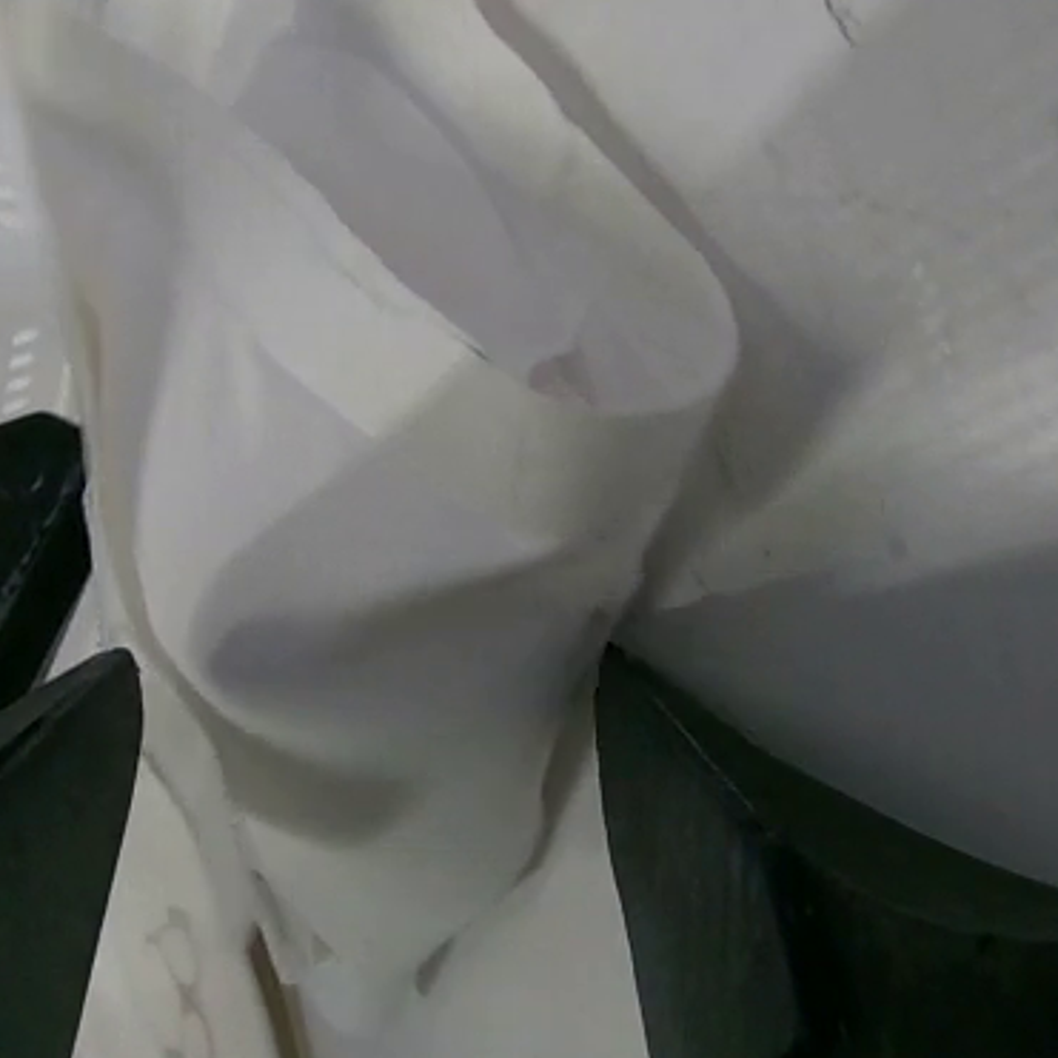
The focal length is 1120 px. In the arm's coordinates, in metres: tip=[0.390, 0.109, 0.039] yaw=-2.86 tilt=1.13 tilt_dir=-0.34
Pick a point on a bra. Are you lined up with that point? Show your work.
Bra: pixel (383, 526)
Going straight down, the gripper lands at: (364, 683)
Offset right in the picture ~ 0.013 m
Offset up in the picture ~ 0.026 m
Picture right, in the arm's axes = (cos(yaw), sin(yaw)) = (cos(-2.86), sin(-2.86)) = (-0.961, -0.278)
Picture up, in the arm's axes = (-sin(yaw), cos(yaw)) = (0.278, -0.961)
Move = offset right * picture right + offset up * picture up = 0.013 * (-0.961, -0.278) + 0.026 * (0.278, -0.961) = (-0.005, -0.029) m
Target = tip + move = (0.390, 0.109) + (-0.005, -0.029) = (0.385, 0.080) m
Distance to move = sqrt((-0.005)**2 + (-0.029)**2) = 0.029 m
Lined up (within 0.02 m)? 0.029 >= 0.02, so no
